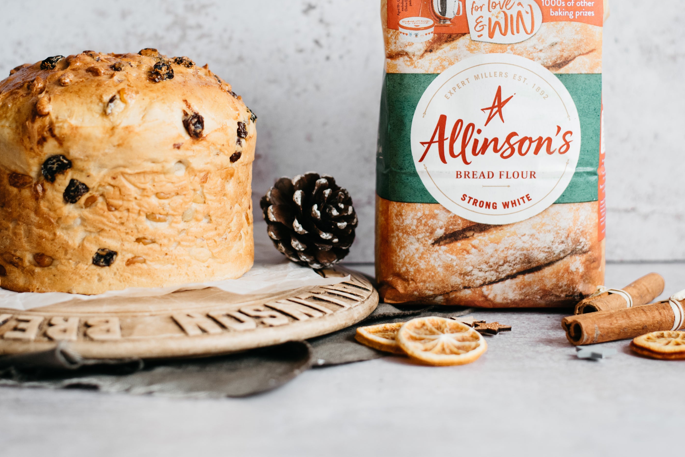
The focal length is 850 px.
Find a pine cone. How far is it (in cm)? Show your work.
Pixel: (309, 219)
Endpoints: (274, 184), (347, 255)
Apparent size = √((347 - 274)² + (255 - 184)²) = 102 px
Physical size ≈ 6.5 cm
Distance from the camera = focal length × physical size / apparent size = 850 × 6.5 / 102 = 54.2 cm
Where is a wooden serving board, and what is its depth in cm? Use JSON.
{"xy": [131, 320], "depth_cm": 43.4}
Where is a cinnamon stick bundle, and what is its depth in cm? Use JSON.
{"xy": [654, 317], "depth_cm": 46.9}
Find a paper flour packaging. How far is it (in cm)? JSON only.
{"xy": [492, 130], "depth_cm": 50.7}
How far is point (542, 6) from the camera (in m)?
0.503
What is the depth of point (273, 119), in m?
0.646
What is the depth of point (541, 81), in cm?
50.6
